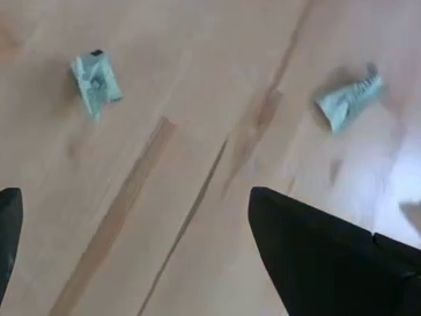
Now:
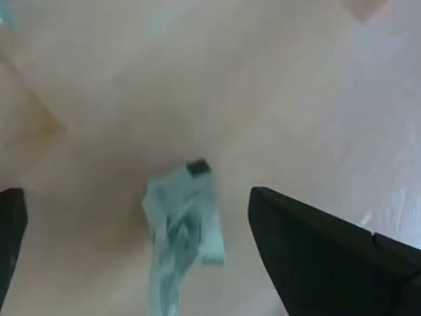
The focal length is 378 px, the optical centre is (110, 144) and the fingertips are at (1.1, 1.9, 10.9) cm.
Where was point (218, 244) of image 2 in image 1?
[116, 88]
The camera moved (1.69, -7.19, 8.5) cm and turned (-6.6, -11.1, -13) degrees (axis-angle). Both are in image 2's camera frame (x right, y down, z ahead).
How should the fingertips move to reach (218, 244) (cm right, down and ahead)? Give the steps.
Match in image 1: (116, 88)
Lens distortion: small
With the camera's turn undone = (116, 88) rotated by (6.6, 11.1, 13) degrees = (209, 52)
Shift in y = 52 - 244 = -192 px
Pixels from centre = 52 - 144 = -92 px
Depth = (focal length * move down - pixels from centre * move ahead) / shift = (378 * (-7.19) - (-92) * 8.5) / (-192) = (-2717.82 - (-782)) / (-192) = -1935.82 / (-192) = 10.1 cm
Right of the camera = (x - centre x) * depth / focal length = (218 - 110) * 10.1 / 378 = 2.9 cm
Down from the camera = (y - centre y) * depth / focal length = (244 - 144) * 10.1 / 378 = 2.7 cm
Offset = (right, down, depth) - fingertips = (2.9, 2.7, 10.1) - (1.1, 1.9, 10.9) = (1.8, 0.8, -0.8) cm
Between the fingers? yes
